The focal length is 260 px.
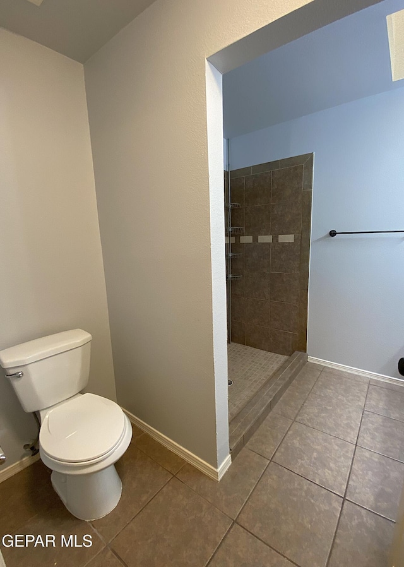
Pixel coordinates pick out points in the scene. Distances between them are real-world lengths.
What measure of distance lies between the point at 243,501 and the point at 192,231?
1377mm

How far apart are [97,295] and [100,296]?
0.07 feet

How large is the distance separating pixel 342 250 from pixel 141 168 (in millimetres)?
1852

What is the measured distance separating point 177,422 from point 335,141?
99.1 inches

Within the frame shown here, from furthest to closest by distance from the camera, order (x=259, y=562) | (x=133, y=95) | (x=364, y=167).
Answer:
(x=364, y=167) > (x=133, y=95) > (x=259, y=562)

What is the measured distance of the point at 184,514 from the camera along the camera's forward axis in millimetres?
1252

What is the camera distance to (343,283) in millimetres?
2340

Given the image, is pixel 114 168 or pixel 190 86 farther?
pixel 114 168

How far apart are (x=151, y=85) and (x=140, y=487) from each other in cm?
208

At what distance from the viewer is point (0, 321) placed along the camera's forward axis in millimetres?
1416

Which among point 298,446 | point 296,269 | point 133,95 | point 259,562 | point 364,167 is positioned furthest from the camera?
point 296,269

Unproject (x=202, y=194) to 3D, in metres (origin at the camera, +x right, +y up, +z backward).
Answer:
(0.00, 0.41, -1.18)

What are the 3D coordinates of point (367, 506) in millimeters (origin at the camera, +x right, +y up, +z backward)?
(810, -1088, -1266)

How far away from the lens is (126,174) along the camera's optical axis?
4.88 feet

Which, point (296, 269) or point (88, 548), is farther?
point (296, 269)

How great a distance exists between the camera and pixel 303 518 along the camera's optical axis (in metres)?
1.22

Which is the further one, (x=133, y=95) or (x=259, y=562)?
(x=133, y=95)

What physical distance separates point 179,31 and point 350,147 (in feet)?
5.56

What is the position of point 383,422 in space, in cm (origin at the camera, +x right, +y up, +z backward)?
(127, -97, -180)

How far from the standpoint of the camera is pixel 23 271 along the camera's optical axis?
1.47 meters

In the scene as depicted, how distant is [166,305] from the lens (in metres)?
1.46

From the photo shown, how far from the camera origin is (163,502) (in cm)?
132

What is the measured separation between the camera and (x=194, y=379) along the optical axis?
1.42 metres
